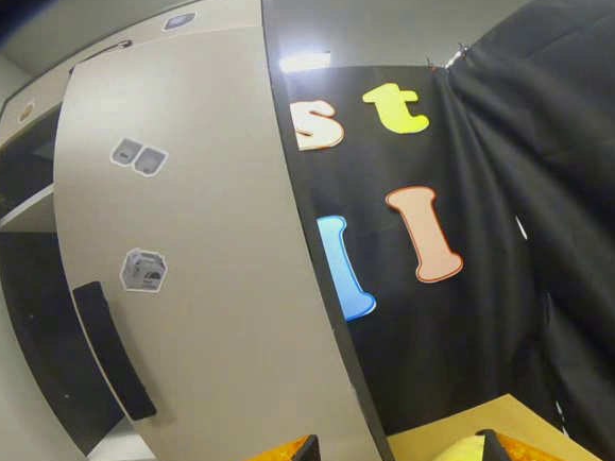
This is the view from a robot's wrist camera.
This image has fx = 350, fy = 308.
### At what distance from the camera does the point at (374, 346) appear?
77.6 centimetres

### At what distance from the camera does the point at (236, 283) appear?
31.1 centimetres

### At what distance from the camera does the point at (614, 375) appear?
49.4 centimetres

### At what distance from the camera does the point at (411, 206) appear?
90.7 centimetres

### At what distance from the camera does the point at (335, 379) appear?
32.0 centimetres

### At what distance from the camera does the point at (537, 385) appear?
72.9 centimetres

